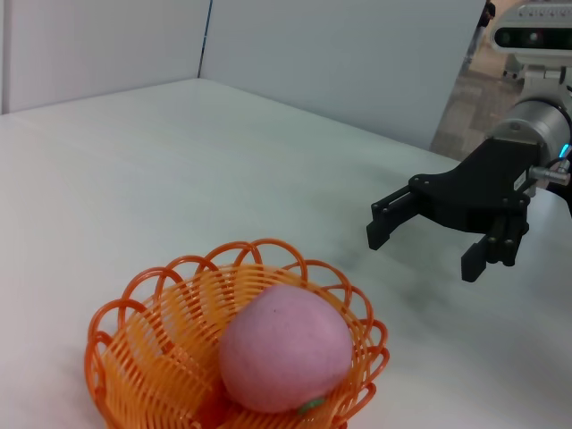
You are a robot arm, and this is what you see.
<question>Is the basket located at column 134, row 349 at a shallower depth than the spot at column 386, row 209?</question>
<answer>yes</answer>
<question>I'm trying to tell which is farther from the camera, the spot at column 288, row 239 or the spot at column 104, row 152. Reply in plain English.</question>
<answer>Comparing the spot at column 288, row 239 with the spot at column 104, row 152, the object at greater depth is the spot at column 104, row 152.</answer>
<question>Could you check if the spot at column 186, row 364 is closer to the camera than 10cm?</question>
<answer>no</answer>
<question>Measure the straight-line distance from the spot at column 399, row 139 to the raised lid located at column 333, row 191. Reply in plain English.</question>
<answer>I can't spot any raised lid.</answer>
